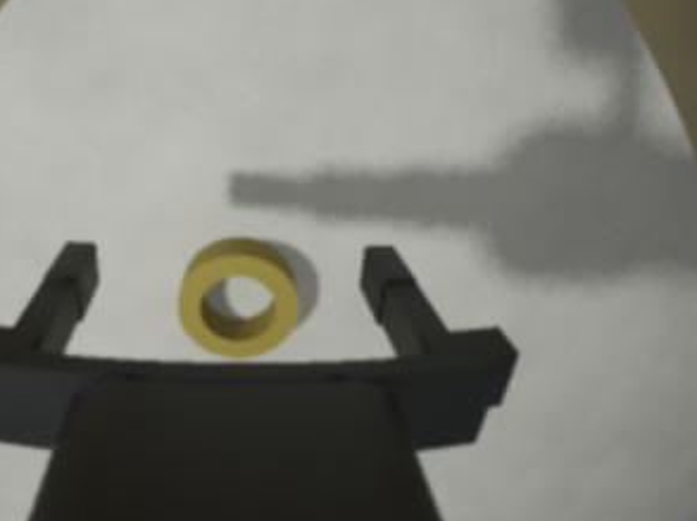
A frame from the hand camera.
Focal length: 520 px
Q1. Along the optical axis, what's the offset from point (139, 48) to point (441, 77)? Answer in a sentence.
A1. Relative to the camera, point (441, 77) is deeper than point (139, 48) by 0.027 m.

Q2. Could you figure out which of point (151, 260) and point (612, 379) is farther away? Answer in a sentence.
A2. When point (151, 260) and point (612, 379) are compared by camera distance, the farther is point (612, 379).

Q3. How far does point (72, 348) lie from the point of view of this shot? Answer in a sentence.
A3. Relative to the camera, point (72, 348) sits at a depth of 0.232 m.

Q4. depth from camera for point (346, 179)
Answer in a sentence.
A4. The distance between the camera and point (346, 179) comes out to 0.217 m.

Q5. Find the depth of point (308, 134). Answer in a sentence.
A5. Point (308, 134) appears at a camera distance of 0.205 m.

Q6. distance between point (72, 348) and point (441, 77)? Answer in a sentence.
A6. Point (72, 348) and point (441, 77) are 0.214 m apart.

Q7. Please compute the straight-line distance between point (139, 48) and point (612, 379). Answer in a sentence.
A7. Taking depth into account, point (139, 48) and point (612, 379) are 0.325 m apart.

